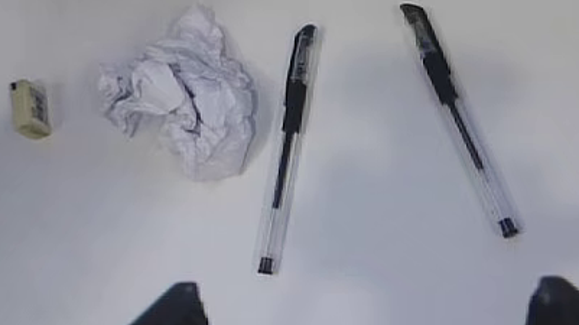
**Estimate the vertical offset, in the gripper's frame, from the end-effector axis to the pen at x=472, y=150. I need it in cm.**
Down 8.6 cm

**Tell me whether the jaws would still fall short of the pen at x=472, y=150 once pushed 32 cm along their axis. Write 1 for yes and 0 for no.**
0

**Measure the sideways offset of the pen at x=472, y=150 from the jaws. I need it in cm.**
Right 6.5 cm

